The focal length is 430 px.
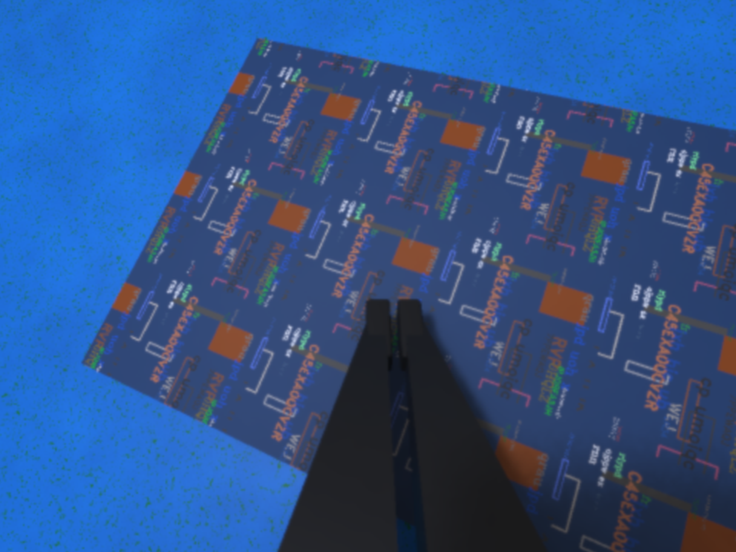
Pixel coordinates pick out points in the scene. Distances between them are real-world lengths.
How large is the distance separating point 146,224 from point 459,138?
5.76 inches

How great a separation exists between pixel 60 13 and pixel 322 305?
0.26 metres

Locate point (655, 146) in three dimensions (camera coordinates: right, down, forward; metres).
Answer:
(0.106, -0.048, 0.160)

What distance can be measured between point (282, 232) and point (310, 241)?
13 mm

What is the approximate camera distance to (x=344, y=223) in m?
0.17

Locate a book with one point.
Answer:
(515, 273)

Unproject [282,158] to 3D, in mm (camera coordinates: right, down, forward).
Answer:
(-37, -51, 188)

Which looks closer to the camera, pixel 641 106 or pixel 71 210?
pixel 641 106

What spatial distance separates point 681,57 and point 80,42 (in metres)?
0.31

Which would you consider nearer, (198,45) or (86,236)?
(86,236)

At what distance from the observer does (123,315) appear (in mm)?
179

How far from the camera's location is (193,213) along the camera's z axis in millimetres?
187

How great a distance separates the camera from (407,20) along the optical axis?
21.2cm

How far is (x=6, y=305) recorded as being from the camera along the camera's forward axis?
0.668 feet

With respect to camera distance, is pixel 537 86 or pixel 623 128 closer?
pixel 623 128

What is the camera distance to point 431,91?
18.5 cm

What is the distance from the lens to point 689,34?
0.599ft

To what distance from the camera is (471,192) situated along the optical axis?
0.549ft
